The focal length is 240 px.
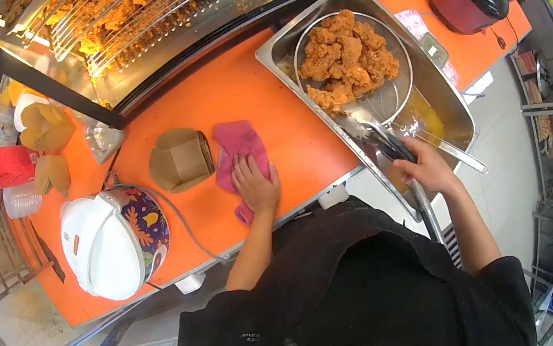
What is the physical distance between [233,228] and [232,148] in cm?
21.2

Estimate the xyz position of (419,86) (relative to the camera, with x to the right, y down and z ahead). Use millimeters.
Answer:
(390, -234, 541)

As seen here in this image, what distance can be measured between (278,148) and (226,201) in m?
0.195

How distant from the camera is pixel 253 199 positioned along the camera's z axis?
56.6cm

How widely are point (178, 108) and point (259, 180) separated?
0.322 metres

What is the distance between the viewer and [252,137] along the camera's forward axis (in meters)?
0.585

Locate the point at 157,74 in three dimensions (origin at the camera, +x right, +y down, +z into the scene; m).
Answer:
(-0.257, -0.207, 0.438)

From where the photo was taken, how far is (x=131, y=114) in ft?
1.602

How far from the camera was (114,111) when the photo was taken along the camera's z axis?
0.446 m

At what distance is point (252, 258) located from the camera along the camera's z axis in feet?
1.443

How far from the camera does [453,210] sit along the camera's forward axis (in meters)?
0.329

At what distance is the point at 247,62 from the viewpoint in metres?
0.584

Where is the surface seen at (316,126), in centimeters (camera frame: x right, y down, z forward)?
(10.7, -12.2, 62.2)

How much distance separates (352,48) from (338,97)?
118 millimetres

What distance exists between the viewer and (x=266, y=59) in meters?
0.445

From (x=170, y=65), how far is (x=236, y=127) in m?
0.218

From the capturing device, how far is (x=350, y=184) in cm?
141.5
